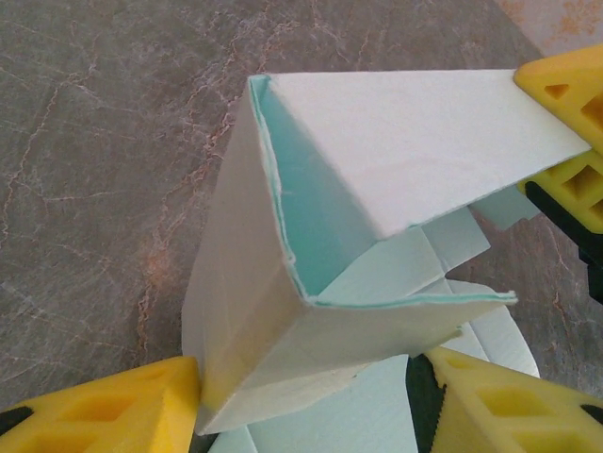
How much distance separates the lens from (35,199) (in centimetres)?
13.1

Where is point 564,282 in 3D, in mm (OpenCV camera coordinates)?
(210, 43, 287)

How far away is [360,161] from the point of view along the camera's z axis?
0.209 feet

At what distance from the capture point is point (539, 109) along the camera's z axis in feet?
0.376

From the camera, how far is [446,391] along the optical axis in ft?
0.236

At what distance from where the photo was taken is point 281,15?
245 millimetres

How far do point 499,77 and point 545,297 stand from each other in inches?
8.39

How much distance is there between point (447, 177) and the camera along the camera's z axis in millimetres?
69

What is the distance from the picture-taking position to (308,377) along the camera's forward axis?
0.087 m

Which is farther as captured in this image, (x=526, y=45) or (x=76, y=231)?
(x=526, y=45)

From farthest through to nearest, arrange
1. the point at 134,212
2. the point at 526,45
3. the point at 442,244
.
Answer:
the point at 526,45, the point at 442,244, the point at 134,212

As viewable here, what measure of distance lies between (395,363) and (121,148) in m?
0.161

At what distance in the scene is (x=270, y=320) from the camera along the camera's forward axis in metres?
0.061

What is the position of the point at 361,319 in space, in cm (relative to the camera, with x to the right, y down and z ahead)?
(1.1, 1.5, 6.1)

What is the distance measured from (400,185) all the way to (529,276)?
0.839 feet

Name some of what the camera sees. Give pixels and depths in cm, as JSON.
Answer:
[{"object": "paper box", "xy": [310, 236], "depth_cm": 6.2}]

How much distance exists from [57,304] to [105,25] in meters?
0.133

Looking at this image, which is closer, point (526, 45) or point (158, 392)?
point (158, 392)
